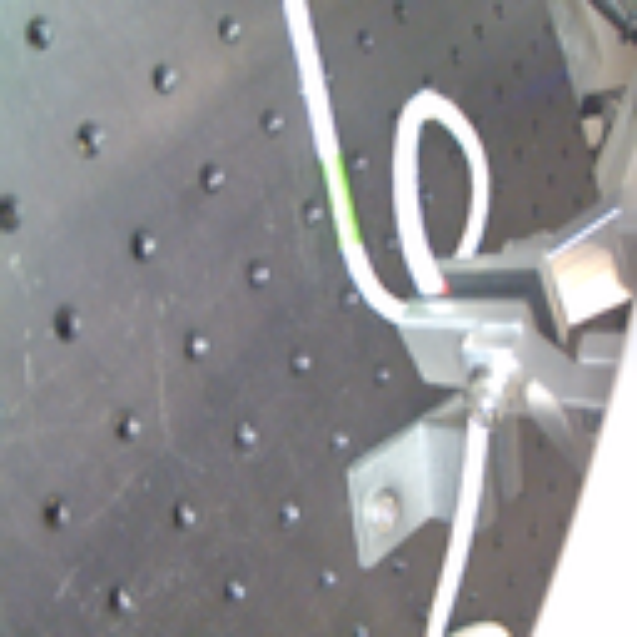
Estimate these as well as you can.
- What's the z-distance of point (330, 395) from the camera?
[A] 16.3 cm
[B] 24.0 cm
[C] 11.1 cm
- A
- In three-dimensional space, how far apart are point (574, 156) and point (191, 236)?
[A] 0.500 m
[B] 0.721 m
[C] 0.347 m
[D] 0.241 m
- D
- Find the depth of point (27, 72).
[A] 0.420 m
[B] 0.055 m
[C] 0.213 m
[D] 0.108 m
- D
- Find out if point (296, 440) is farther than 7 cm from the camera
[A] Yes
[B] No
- A
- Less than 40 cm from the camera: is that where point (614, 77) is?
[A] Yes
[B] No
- B
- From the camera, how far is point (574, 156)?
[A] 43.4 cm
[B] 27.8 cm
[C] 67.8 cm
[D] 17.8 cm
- B
